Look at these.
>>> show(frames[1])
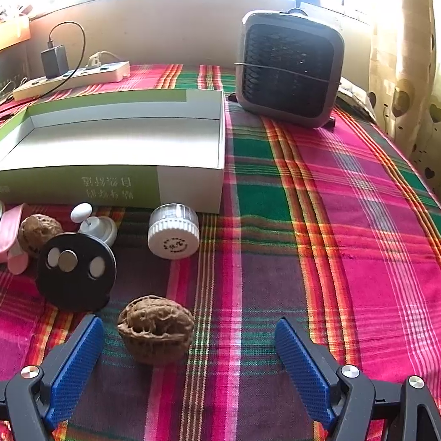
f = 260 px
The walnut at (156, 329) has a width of 0.032 meters.
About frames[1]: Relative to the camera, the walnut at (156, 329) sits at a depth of 0.096 meters.
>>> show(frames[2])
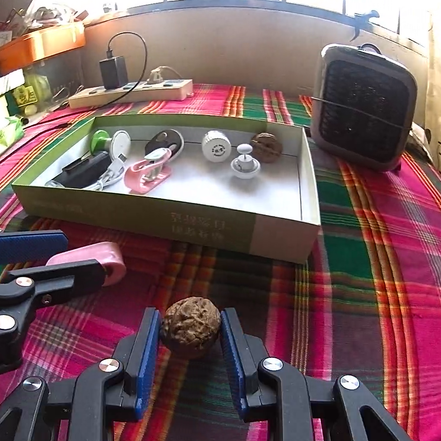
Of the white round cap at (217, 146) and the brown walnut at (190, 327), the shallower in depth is the brown walnut.
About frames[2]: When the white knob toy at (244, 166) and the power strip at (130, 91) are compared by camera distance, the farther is the power strip.
